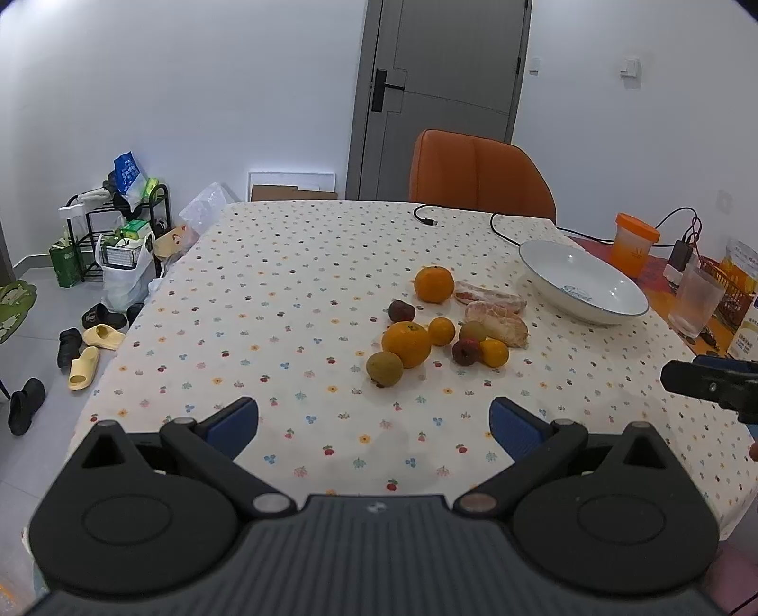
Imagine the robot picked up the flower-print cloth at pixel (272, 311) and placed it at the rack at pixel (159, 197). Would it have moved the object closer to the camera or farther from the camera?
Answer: farther
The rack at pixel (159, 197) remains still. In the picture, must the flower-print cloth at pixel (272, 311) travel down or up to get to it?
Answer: up
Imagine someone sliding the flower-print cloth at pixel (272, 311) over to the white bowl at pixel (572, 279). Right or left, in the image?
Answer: right
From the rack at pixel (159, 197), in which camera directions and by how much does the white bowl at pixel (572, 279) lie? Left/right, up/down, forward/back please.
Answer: right by 1.456 m; down by 0.576 m; back by 1.073 m
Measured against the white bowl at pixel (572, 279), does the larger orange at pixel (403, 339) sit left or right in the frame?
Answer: left
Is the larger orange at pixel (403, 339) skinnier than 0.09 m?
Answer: yes
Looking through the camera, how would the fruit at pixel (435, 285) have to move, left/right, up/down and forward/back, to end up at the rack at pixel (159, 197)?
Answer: left by 1.220 m; up by 0.600 m; forward by 1.181 m
